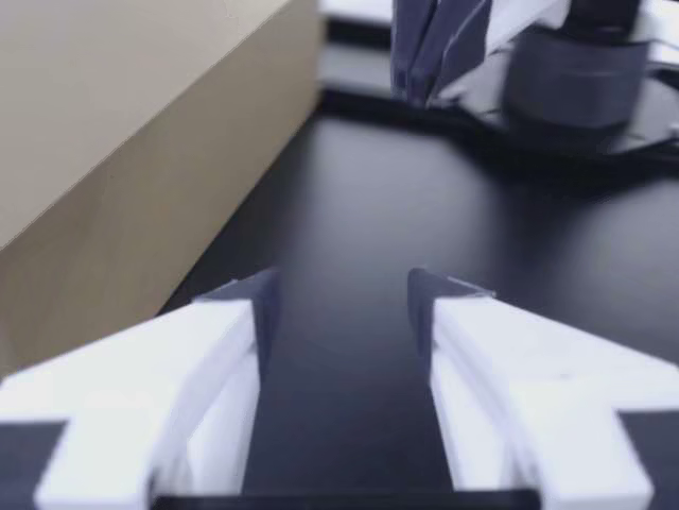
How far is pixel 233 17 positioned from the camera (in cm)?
47.1

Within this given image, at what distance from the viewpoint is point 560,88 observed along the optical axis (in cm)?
55.6

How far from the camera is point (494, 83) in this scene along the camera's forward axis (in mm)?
627

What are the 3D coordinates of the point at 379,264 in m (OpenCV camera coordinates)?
(0.013, 0.009, 0.465)

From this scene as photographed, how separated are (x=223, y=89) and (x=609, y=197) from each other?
1.009 ft

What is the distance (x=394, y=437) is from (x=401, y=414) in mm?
15

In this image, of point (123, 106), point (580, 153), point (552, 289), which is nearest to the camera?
point (123, 106)

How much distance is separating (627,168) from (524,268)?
0.172 m

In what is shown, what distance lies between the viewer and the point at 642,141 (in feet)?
1.839

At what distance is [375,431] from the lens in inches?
14.17

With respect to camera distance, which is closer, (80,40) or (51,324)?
(51,324)

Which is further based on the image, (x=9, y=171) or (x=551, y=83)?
(x=551, y=83)

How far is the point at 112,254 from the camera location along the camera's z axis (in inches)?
14.07

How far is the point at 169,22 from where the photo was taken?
458 millimetres

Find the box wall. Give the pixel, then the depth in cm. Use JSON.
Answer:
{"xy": [107, 139], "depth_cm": 34.3}

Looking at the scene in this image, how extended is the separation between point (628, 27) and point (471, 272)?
0.254 m

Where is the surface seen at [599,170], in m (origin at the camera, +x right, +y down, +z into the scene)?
(0.199, -0.067, 0.563)

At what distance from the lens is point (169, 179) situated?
1.300 ft
